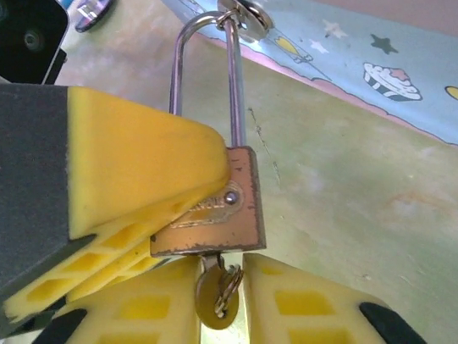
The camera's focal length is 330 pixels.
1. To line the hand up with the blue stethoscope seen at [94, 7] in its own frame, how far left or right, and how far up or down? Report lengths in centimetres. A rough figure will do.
10 left; 6 up
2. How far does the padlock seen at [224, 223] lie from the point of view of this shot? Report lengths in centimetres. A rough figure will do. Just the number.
8
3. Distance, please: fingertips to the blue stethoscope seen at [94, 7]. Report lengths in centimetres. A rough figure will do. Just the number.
26
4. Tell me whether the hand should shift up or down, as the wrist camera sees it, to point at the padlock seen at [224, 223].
up
